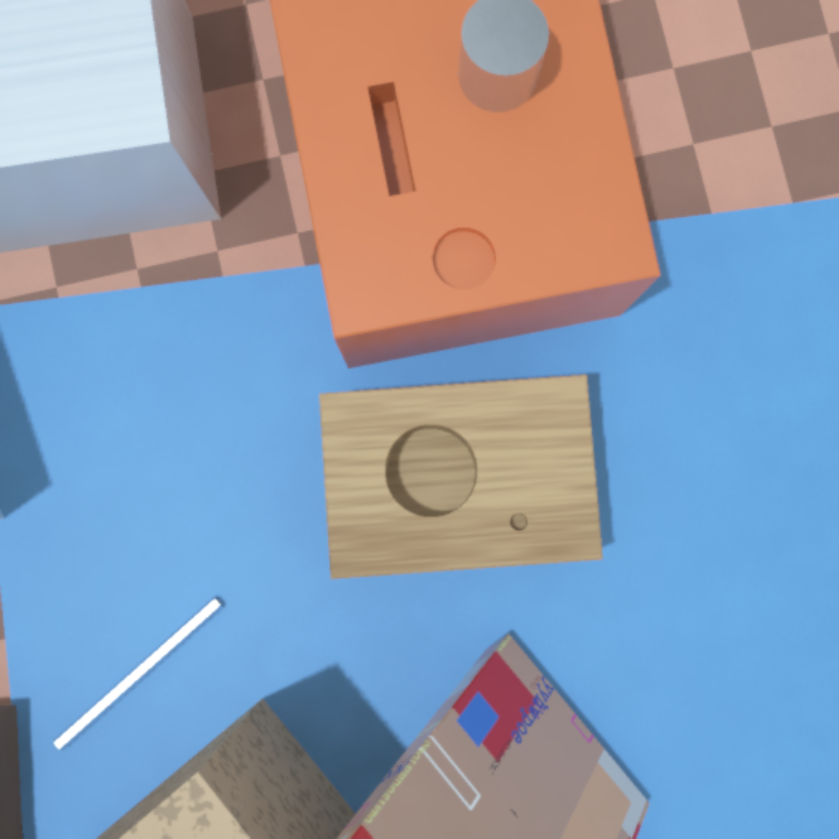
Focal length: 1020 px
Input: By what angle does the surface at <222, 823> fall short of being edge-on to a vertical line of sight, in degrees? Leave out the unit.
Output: 90
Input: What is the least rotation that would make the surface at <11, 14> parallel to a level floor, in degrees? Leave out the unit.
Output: 0
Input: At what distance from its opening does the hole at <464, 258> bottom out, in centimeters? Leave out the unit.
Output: 0.3
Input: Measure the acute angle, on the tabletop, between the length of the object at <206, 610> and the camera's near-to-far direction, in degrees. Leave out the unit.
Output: 47
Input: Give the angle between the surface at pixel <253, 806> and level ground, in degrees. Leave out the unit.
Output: 90
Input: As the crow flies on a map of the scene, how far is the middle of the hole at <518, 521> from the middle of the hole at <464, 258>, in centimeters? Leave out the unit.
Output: 6.6
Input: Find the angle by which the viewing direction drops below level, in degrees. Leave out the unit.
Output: 84
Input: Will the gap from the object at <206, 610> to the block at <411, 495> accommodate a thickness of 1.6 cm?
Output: Yes
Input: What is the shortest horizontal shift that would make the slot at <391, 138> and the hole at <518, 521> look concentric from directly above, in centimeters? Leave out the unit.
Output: 10.1
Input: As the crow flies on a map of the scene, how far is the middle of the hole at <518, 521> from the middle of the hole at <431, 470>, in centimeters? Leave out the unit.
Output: 2.7
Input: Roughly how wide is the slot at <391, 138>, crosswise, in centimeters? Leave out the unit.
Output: 0.7
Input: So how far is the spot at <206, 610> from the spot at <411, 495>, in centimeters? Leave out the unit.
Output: 6.8
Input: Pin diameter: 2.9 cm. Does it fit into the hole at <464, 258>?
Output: No
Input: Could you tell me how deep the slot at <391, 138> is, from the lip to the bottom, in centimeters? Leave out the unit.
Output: 1.2
